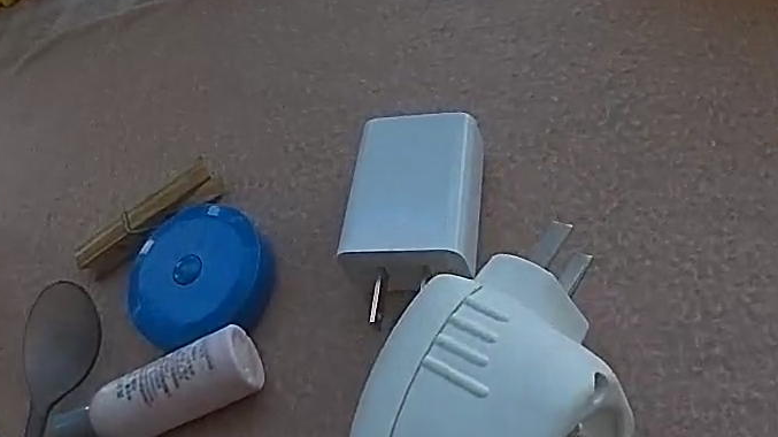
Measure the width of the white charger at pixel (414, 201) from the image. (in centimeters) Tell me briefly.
It's about 3.6 cm across.

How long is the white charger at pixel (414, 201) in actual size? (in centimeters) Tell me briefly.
5.1 cm or so.

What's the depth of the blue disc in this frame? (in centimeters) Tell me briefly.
Its depth is about 20.7 cm.

